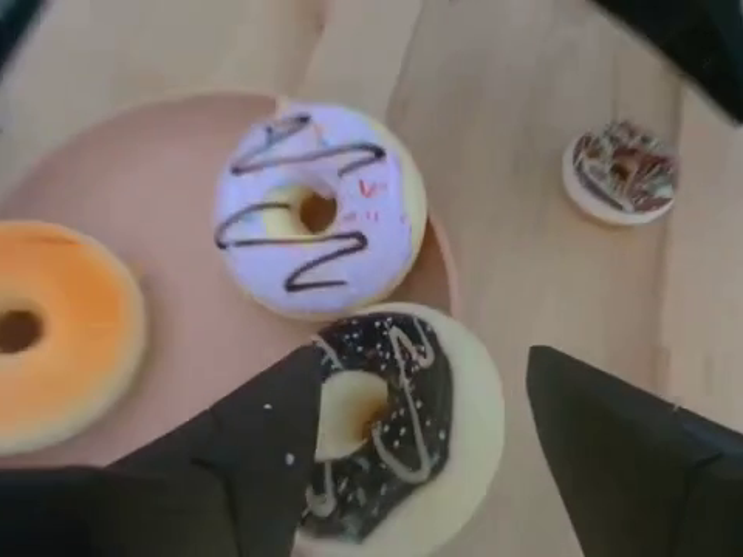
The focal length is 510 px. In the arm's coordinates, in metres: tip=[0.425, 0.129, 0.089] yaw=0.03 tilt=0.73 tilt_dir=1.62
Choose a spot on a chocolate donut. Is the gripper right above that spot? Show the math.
Chocolate donut: at (381, 342)
Going straight down, the gripper lands at: (427, 386)
Gap right in the image ≈ -0.012 m
Gap up in the image ≈ 0.012 m
Image right, in the arm's axes = (cos(yaw), sin(yaw)) = (cos(0.03), sin(0.03)) = (1.000, 0.030)
Image up, in the arm's axes = (-sin(yaw), cos(yaw)) = (-0.030, 1.000)
Move = gap right × image right + gap up × image up = -0.012 × (1.000, 0.030) + 0.012 × (-0.030, 1.000) = (-0.012, 0.012) m
Target = tip + move = (0.425, 0.129) + (-0.012, 0.012) = (0.413, 0.141) m
Distance to move = √((-0.012)² + 0.012²) = 0.017 m
Lined up (within 0.02 m)? 0.017 < 0.02, so yes
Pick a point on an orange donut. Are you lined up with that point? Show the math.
Orange donut: at (20, 311)
Going straight down, the gripper lands at: (427, 386)
Gap right in the image ≈ -0.140 m
Gap up in the image ≈ 0.031 m
Image right, in the arm's axes = (cos(yaw), sin(yaw)) = (cos(0.03), sin(0.03)) = (1.000, 0.030)
Image up, in the arm's axes = (-sin(yaw), cos(yaw)) = (-0.030, 1.000)
Move = gap right × image right + gap up × image up = -0.140 × (1.000, 0.030) + 0.031 × (-0.030, 1.000) = (-0.141, 0.027) m
Target = tip + move = (0.425, 0.129) + (-0.141, 0.027) = (0.284, 0.156) m
Distance to move = √((-0.141)² + 0.027²) = 0.144 m
Lined up (within 0.02 m)? 0.144 ≥ 0.02, so no
